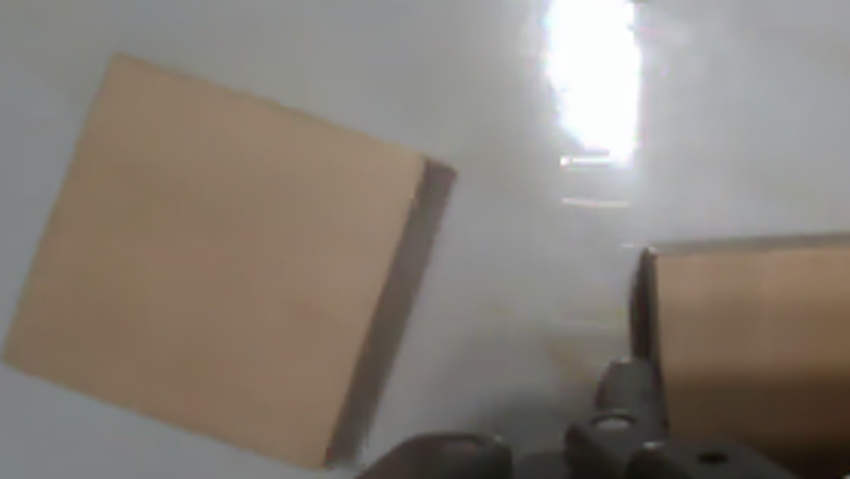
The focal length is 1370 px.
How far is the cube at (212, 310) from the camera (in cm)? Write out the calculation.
True size ≈ 4.8 cm
Edges: (174, 425), (282, 107)
Size in the image = √((282 − 174)² + (425 − 107)²) = 336 px
Depth = focal length × true size / size in the image = 1370 × 4.8 / 336 = 19.6 cm
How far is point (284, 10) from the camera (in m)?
0.253
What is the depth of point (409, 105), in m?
0.251
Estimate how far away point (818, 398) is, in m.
0.174
